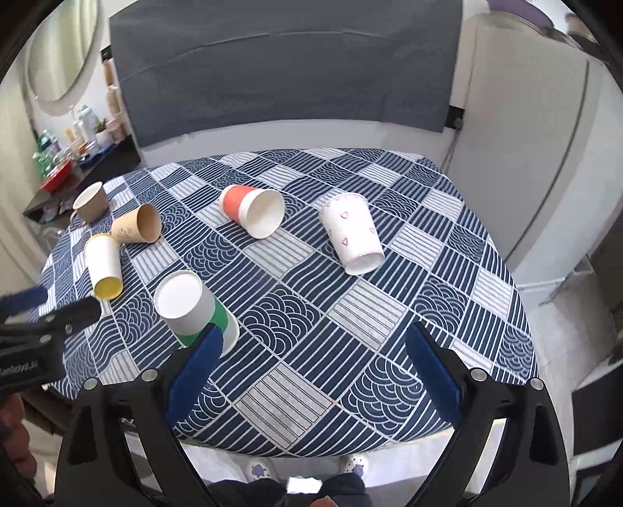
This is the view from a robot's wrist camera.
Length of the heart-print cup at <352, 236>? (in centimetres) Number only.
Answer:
10.8
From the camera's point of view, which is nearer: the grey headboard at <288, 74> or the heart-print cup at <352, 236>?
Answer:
heart-print cup
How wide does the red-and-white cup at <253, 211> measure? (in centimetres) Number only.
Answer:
6.2
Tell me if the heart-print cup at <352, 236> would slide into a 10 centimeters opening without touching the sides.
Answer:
Yes.
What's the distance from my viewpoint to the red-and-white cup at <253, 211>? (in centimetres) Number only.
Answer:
32.0
